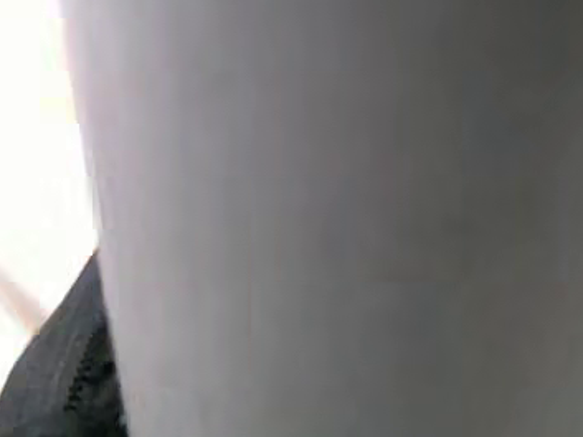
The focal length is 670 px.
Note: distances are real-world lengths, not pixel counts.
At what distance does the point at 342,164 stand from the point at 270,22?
0.036 feet

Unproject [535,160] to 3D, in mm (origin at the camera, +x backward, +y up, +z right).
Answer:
(-46, 4, 17)

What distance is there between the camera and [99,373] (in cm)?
6.5

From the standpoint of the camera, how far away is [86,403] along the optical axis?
0.064 metres

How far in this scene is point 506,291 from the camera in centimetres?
5.2

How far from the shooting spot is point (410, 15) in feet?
0.133

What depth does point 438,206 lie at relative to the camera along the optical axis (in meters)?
0.048

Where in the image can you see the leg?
(382, 150)

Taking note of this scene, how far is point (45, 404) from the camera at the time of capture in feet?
0.208

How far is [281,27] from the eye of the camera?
0.138 ft

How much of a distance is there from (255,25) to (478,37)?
0.55 inches

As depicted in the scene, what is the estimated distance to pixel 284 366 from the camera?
5.6 cm

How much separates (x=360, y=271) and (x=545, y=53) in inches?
0.79

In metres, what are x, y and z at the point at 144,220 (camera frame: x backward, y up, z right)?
(-0.055, 0.000, -0.012)
